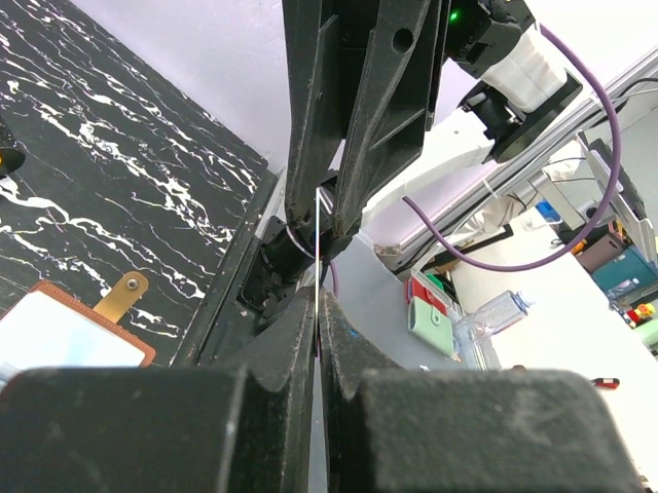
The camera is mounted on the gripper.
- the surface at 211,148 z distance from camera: 62.9 centimeters
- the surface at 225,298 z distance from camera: 45.0 centimeters
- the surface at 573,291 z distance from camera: 239.0 centimeters
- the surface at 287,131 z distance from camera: 72.2 centimeters
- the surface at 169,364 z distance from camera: 34.9 centimeters
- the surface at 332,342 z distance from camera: 9.2 centimeters
